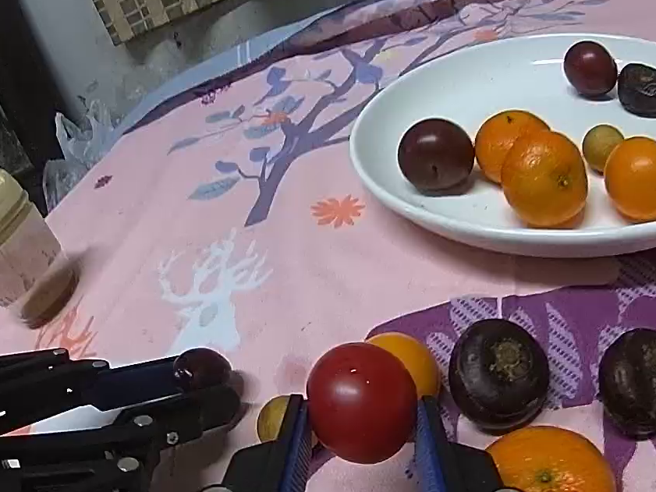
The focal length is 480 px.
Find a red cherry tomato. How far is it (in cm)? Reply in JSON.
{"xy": [362, 402], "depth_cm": 12.3}
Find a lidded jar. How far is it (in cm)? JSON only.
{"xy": [5, 248], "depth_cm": 28.4}
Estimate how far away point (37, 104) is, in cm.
126.6
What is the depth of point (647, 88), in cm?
24.9
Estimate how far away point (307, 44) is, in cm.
54.4
